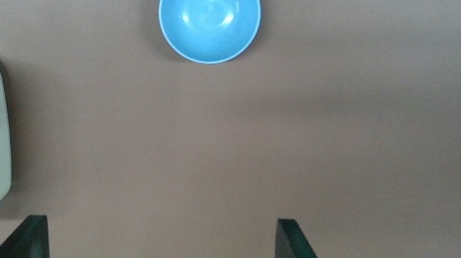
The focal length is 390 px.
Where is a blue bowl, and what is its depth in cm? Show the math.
Position in the image: (209, 4)
Edge pixels: (159, 12), (259, 12)
Apparent size = 259 - 159 = 100 px
True size ≈ 13.5 cm
Depth = focal length * true size / apparent size = 390 * 13.5 / 100 = 52.6 cm
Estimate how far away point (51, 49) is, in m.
0.587
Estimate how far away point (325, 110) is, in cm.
60.0
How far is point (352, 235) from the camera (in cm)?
65.5
